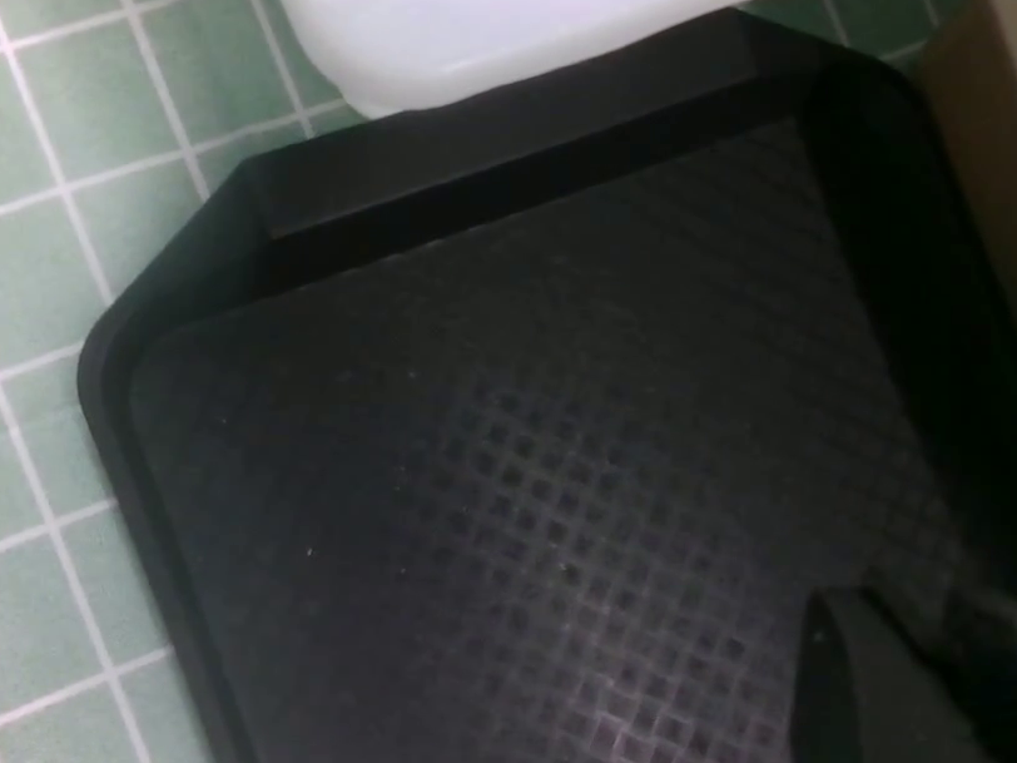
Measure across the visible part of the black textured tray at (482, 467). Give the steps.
Real span: about 30.6 cm
Edges: (162, 618), (1001, 299)
Span in the image = sqrt((1001 - 162)^2 + (618 - 299)^2) = 898 px
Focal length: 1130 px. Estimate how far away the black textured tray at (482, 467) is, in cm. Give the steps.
Depth = focal length * real span / span in the image = 1130 * 30.6 / 898 = 38.5 cm
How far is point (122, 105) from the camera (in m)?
0.363
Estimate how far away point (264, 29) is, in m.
0.375
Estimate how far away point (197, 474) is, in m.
0.354
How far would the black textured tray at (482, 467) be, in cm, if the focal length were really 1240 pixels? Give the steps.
Depth = focal length * real span / span in the image = 1240 * 30.6 / 898 = 42.3 cm
